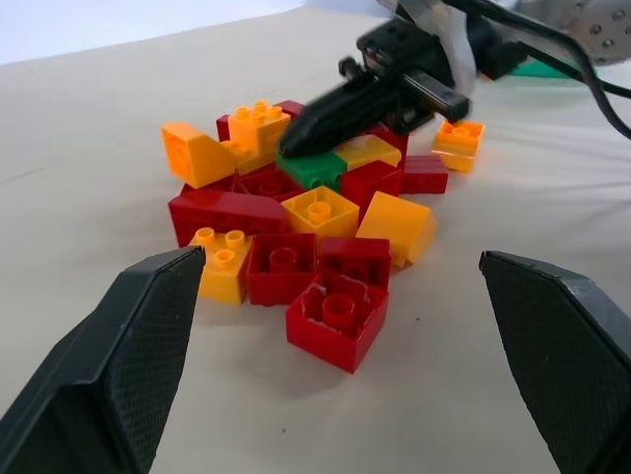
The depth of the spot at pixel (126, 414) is 6.2 centimetres.
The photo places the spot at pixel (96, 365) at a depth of 5.7 centimetres.
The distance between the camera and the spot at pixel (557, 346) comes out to 7.2 centimetres.
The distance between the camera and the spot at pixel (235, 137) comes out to 25.6 centimetres.
